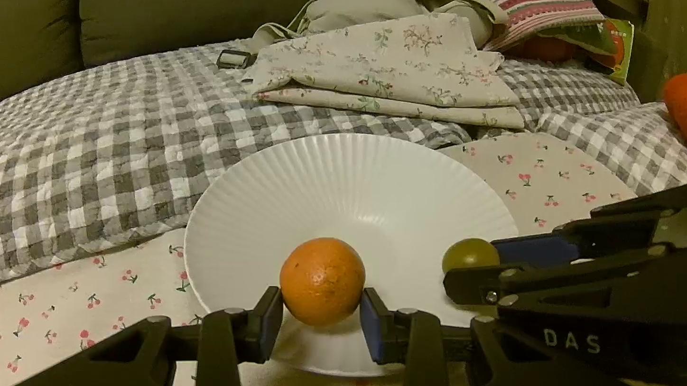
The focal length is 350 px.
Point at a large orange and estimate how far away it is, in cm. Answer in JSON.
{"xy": [322, 277], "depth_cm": 14.2}
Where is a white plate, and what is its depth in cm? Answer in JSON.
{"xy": [398, 200], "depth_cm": 26.9}
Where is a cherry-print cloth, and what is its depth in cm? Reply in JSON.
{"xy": [554, 177], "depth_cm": 28.9}
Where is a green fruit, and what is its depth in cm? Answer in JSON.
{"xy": [472, 252], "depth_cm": 17.0}
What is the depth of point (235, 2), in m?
0.608
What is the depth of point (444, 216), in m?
0.247
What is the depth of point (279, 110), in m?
0.320
